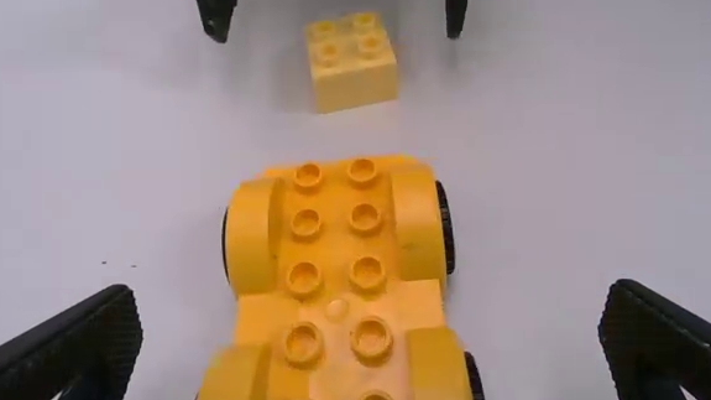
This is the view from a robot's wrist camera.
Assuming x increases rightward, does the dark wheel located at [477, 380] have a smaller x-coordinate than the image's centre pixel? no
If arms enter from the left and right edges of the photo and the nearer arm always does the grasp, should the left arm take the dark wheel located at [477, 380]? no
